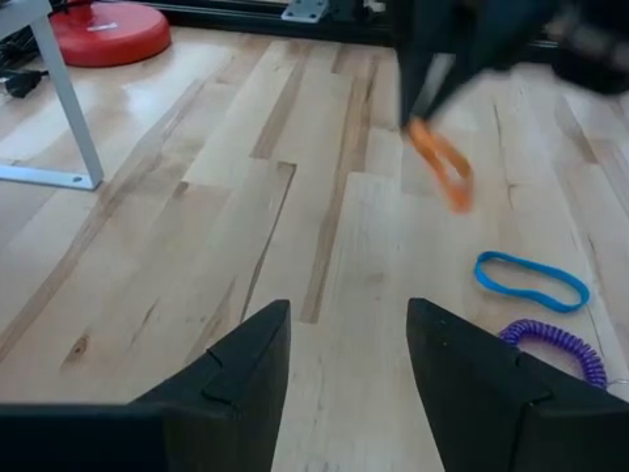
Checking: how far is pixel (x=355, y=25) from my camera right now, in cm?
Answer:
55.3
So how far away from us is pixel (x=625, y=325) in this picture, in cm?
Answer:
25.8
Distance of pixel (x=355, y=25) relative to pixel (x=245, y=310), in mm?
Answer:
445
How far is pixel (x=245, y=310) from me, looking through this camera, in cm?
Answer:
25.7
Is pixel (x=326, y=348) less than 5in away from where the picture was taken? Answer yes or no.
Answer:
no
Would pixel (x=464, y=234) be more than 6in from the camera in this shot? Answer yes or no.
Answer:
yes
